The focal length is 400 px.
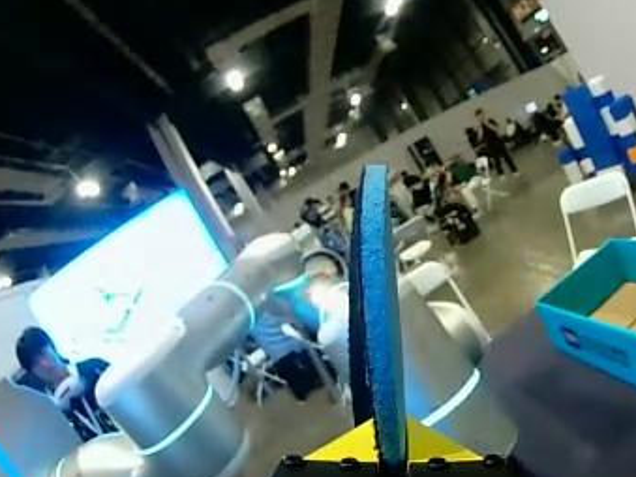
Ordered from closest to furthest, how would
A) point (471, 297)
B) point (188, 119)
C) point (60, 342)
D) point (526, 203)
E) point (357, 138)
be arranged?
point (60, 342), point (471, 297), point (526, 203), point (188, 119), point (357, 138)

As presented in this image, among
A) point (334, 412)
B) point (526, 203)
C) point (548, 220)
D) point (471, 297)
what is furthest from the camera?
point (526, 203)

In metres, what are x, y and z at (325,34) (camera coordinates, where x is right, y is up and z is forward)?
(-0.012, 3.487, 6.160)

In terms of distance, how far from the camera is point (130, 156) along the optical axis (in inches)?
231.68

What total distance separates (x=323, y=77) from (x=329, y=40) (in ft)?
2.583

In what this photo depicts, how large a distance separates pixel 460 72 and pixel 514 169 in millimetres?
2408

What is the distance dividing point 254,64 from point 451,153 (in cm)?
375.3

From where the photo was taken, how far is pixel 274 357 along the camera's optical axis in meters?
3.490

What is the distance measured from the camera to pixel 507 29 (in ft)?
19.857

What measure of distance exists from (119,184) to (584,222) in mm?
6681

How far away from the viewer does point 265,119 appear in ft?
22.706

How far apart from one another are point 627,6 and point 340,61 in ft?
16.779

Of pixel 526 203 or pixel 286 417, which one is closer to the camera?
pixel 286 417

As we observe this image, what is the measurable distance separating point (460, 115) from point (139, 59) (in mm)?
5409

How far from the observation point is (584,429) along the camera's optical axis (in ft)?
1.733

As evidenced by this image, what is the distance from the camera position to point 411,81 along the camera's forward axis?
712.2 centimetres

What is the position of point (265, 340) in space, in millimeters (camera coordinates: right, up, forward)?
(-492, -906, 3470)

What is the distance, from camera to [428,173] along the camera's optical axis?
631.6 centimetres

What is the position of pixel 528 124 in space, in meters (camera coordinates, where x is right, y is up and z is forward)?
(3.693, 2.158, 6.227)

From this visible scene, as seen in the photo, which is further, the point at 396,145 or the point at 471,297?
the point at 396,145

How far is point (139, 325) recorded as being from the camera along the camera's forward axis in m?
1.785

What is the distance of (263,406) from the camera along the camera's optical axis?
3990 mm

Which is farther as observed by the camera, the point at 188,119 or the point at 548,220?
the point at 188,119
